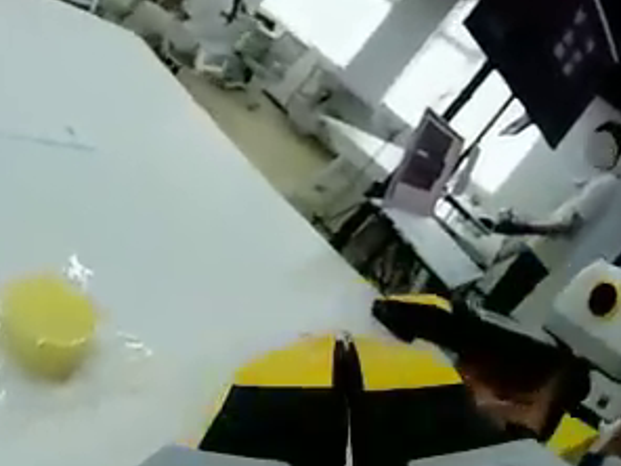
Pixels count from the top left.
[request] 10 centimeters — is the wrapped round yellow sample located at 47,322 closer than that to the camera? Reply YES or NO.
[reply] NO.
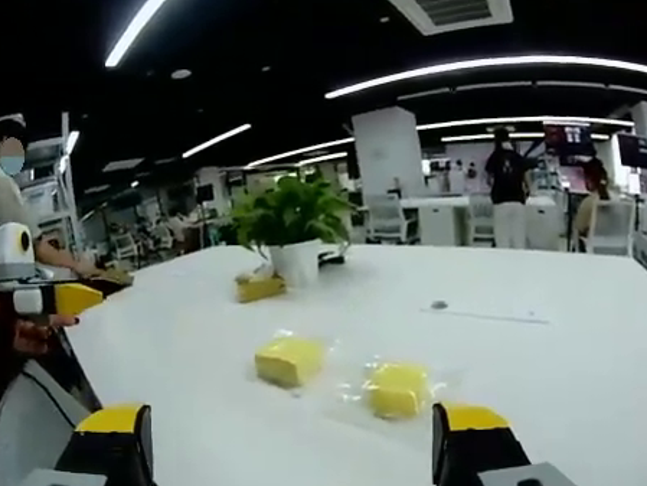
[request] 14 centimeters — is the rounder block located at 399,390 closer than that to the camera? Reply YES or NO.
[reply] NO.
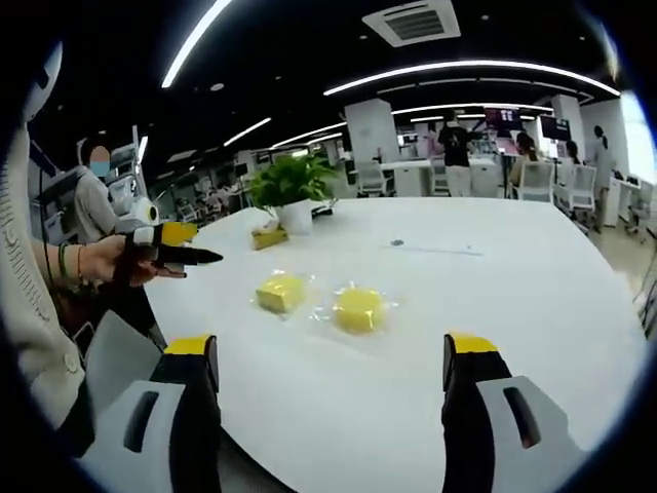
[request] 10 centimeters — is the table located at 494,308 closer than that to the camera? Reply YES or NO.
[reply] NO.
